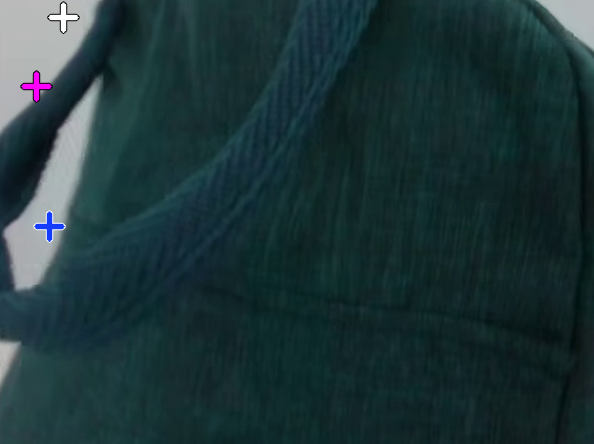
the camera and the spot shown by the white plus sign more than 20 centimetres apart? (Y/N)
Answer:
Y
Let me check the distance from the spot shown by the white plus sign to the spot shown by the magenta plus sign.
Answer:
about 3.7 centimetres
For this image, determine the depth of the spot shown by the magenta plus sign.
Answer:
about 40.3 centimetres
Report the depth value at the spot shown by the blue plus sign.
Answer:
about 44.2 centimetres
